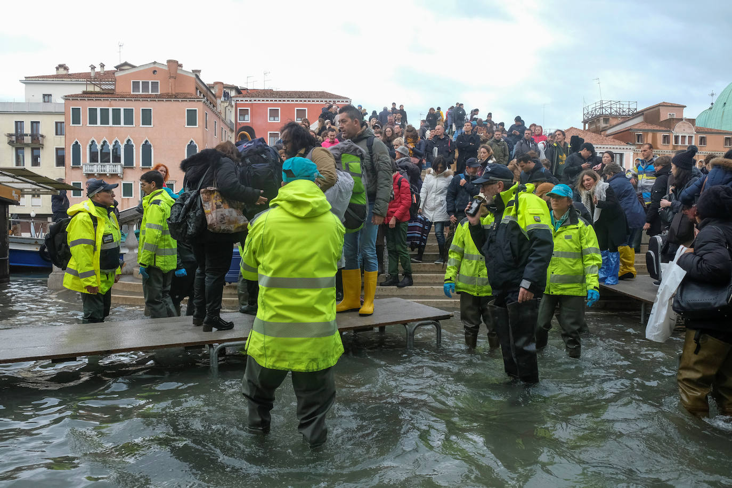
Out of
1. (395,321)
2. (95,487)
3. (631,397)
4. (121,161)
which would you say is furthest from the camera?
(121,161)

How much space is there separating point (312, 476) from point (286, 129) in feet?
11.8

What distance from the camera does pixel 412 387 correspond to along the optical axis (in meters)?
5.73

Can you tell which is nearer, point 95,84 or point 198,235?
point 198,235

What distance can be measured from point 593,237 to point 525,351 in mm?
2384

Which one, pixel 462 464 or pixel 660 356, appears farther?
pixel 660 356

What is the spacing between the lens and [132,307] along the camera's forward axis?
1129 centimetres

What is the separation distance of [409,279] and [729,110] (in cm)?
7890

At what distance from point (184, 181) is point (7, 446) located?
3052 mm

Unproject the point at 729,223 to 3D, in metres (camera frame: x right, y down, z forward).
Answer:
(3.01, -0.17, 4.69)

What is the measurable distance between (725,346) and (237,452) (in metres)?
3.95

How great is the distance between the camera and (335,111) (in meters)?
22.4

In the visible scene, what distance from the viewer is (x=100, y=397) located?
5.40 metres

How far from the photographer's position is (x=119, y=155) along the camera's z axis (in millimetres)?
53688

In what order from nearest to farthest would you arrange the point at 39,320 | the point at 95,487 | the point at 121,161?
the point at 95,487, the point at 39,320, the point at 121,161

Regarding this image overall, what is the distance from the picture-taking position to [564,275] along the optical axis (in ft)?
23.5

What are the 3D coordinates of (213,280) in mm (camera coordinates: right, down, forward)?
(-1579, 378, 5863)

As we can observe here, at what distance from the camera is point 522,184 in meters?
8.84

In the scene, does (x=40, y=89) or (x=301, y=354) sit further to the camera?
(x=40, y=89)

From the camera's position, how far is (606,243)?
10102 mm

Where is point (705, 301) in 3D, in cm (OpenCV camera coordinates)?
(271, 46, 453)

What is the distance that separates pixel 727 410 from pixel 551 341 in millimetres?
3176

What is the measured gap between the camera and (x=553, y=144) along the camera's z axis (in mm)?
16594
